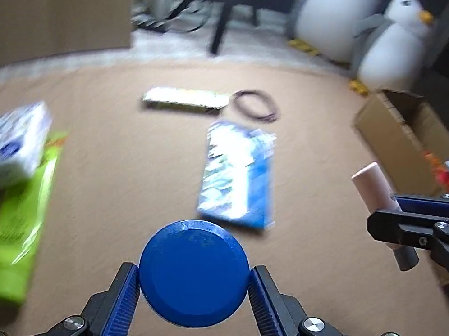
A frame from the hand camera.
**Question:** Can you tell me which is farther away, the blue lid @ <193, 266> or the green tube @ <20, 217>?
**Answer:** the green tube

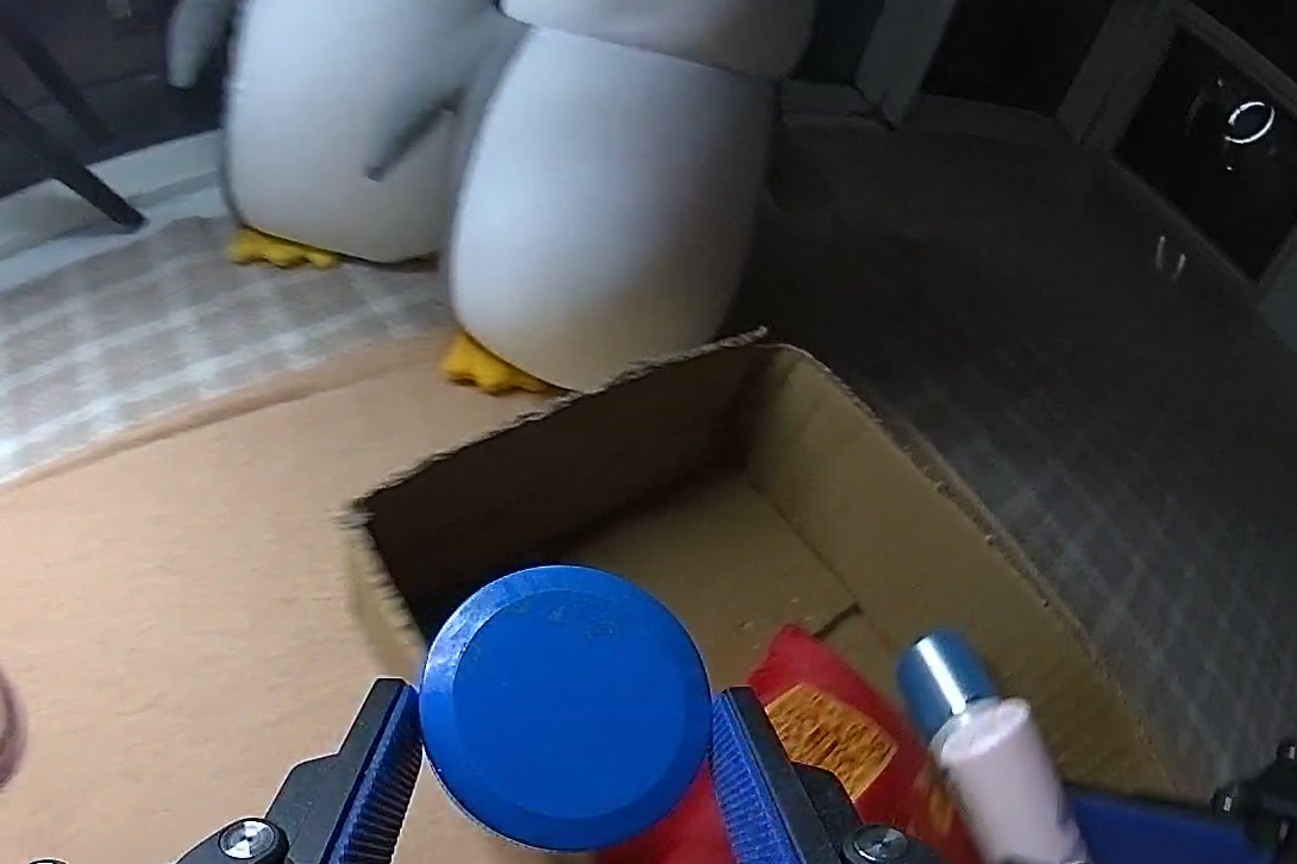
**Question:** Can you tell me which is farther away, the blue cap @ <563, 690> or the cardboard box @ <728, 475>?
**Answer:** the cardboard box

